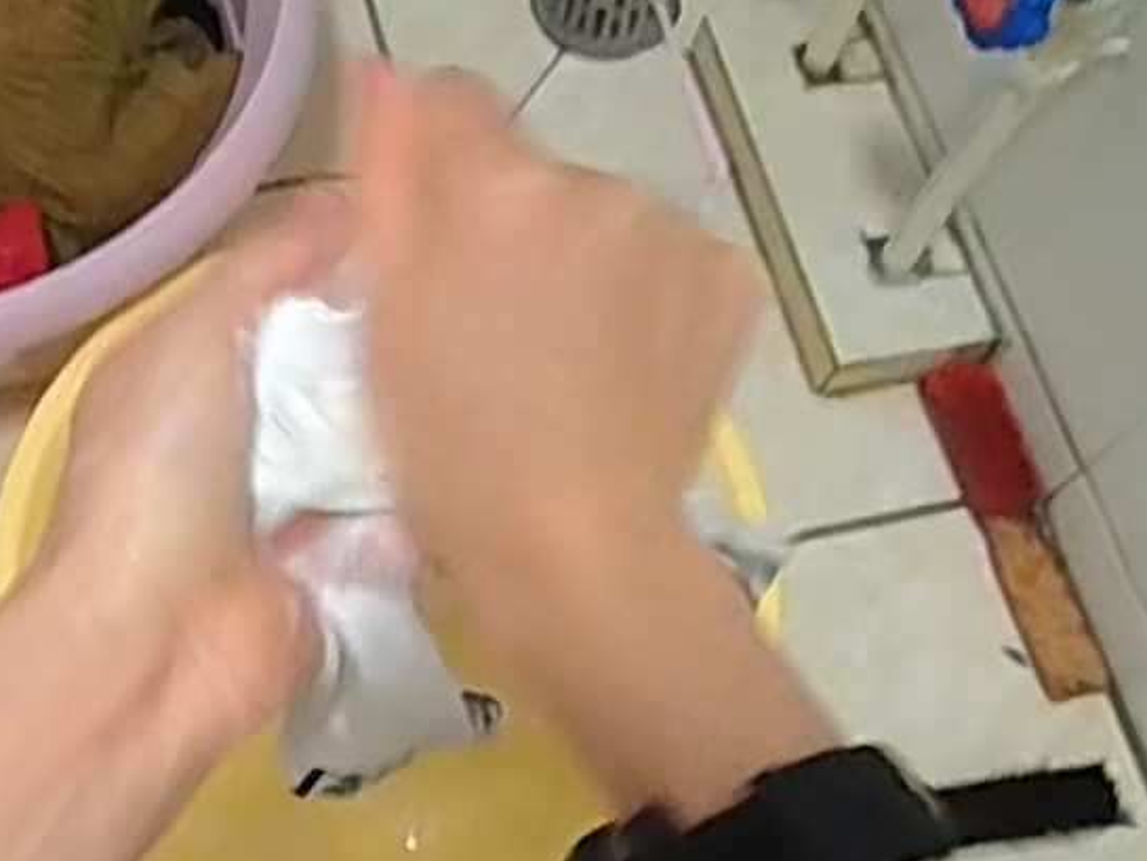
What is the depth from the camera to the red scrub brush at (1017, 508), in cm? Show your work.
Opposite edges: (948, 360), (1085, 698)
Actual size across the view ≈ 21.9 cm
Size in the image = sqrt((1085 - 948)^2 + (698 - 360)^2) = 365 px
Focal length ≈ 1410 px
Depth = focal length * actual size / size in the image = 1410 * 21.9 / 365 = 84.6 cm
